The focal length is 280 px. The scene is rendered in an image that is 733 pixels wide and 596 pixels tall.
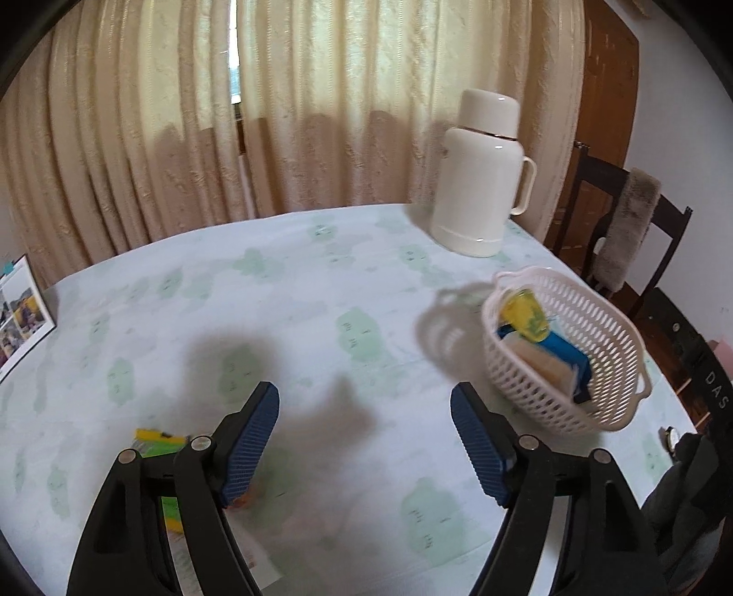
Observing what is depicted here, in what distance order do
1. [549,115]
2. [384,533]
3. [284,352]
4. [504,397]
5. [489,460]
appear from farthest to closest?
[549,115] → [284,352] → [504,397] → [384,533] → [489,460]

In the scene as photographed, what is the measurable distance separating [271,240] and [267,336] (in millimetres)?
189

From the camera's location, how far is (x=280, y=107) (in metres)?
0.56

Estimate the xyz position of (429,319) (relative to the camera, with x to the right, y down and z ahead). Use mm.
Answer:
(70, 9, 301)

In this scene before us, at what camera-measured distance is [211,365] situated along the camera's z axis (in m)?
0.24

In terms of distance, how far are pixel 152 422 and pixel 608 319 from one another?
0.47m

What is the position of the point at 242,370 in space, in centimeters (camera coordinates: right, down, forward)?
(-11.6, 5.5, 24.4)

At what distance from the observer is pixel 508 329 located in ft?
0.77

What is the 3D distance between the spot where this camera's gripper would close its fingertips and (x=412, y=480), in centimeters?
10.7

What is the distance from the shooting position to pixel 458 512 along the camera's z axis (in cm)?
15.8

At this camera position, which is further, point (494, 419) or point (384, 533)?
point (384, 533)

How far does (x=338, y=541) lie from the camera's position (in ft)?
0.47

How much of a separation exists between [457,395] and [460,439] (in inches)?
5.06

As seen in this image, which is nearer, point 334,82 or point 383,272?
point 383,272

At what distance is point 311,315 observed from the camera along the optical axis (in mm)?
300

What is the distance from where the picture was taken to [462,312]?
31.1cm

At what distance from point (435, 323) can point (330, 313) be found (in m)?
0.11

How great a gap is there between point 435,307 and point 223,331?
0.24 m

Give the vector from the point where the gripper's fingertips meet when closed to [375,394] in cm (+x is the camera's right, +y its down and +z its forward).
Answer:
(0.9, 3.6, 10.3)

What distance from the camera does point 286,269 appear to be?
0.36 meters

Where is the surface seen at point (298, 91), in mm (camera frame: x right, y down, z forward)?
(-187, -617, 600)

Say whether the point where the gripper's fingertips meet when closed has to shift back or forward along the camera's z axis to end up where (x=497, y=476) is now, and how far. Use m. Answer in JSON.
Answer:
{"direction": "back", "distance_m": 0.067}

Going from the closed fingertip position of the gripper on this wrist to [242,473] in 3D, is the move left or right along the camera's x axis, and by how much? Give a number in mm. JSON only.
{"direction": "left", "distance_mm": 37}

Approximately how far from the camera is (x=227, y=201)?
0.73 metres

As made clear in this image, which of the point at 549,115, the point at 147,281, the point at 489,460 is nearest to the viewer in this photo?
the point at 489,460

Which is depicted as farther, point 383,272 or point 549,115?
point 549,115

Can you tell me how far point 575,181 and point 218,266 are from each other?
940 millimetres
